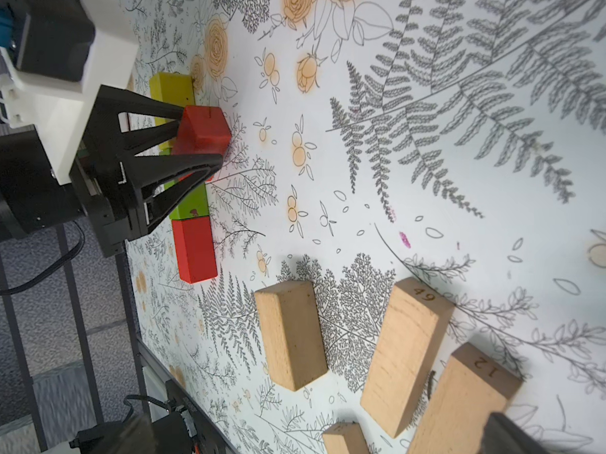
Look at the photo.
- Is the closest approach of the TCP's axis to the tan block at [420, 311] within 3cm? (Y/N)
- N
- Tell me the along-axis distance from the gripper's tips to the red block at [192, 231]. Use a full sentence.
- In the gripper's forward direction, the gap from the tips to the red block at [192, 231] measures 22.7cm.
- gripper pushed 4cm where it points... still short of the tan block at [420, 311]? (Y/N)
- Y
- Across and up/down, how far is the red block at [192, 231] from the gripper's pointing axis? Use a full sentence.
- The in-plane displacement from the gripper axis to the red block at [192, 231] amounts to 11.7cm to the left and 5.0cm down.
